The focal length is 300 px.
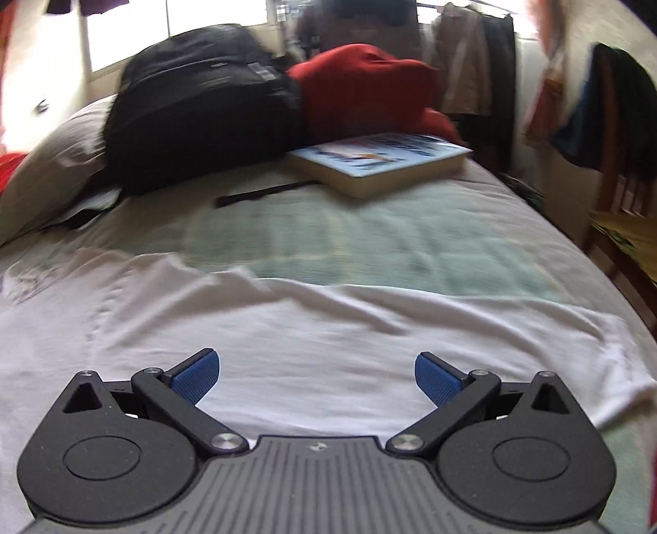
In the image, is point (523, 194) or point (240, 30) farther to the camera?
point (523, 194)

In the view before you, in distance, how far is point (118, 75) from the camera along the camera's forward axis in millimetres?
1646

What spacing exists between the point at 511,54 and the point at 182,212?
1746mm

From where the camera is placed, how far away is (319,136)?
547mm

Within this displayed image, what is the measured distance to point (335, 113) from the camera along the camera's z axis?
55.4cm

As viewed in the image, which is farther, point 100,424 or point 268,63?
point 268,63

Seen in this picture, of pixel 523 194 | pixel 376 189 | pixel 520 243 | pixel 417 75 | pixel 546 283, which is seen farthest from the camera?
pixel 523 194

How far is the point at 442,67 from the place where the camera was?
1284 mm

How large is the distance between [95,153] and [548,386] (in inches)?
27.86

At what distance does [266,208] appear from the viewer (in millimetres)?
349

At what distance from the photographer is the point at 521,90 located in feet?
3.987

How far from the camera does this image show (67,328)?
0.644 ft

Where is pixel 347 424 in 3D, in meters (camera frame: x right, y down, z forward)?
(0.015, 0.072, 0.143)

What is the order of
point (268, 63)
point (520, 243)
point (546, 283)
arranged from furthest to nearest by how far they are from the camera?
point (268, 63) → point (520, 243) → point (546, 283)

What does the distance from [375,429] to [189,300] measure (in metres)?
0.158

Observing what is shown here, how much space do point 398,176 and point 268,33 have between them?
7.029 ft

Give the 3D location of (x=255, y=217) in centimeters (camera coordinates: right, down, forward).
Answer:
(-7.0, -7.3, 33.4)

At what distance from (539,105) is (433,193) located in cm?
154.8

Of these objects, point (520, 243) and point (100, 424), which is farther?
point (520, 243)

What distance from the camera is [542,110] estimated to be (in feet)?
3.694

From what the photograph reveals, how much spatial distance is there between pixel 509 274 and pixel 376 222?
145 millimetres

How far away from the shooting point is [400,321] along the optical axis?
0.655 feet

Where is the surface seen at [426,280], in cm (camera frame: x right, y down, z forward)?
(8.7, -0.1, 23.6)
